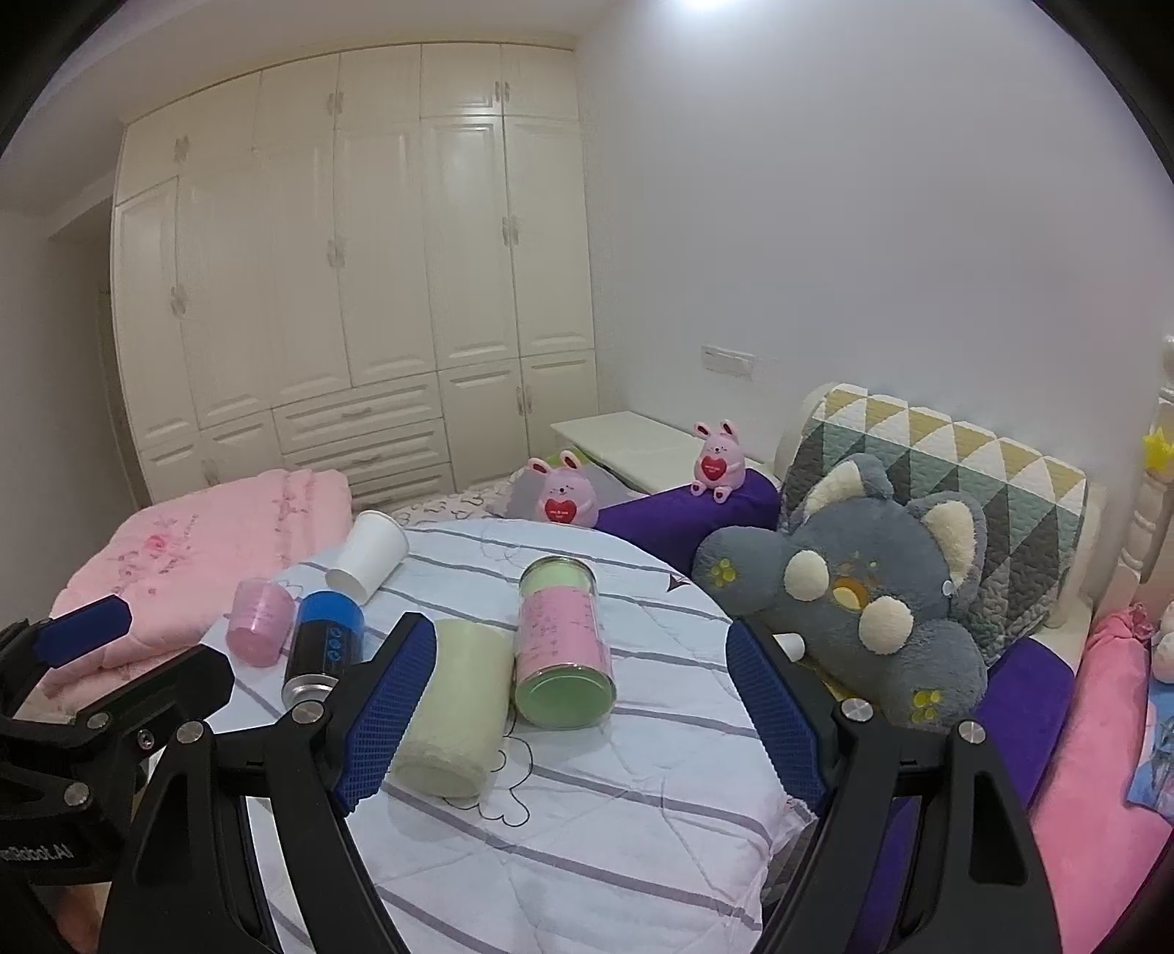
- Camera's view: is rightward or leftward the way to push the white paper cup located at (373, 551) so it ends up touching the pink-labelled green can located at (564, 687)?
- rightward
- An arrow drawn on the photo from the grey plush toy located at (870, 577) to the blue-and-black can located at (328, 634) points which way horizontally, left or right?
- left
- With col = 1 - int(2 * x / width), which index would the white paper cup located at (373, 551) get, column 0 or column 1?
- column 1
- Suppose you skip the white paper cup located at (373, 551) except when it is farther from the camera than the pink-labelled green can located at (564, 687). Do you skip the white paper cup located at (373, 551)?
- no
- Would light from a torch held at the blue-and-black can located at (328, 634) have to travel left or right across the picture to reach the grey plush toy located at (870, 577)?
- right
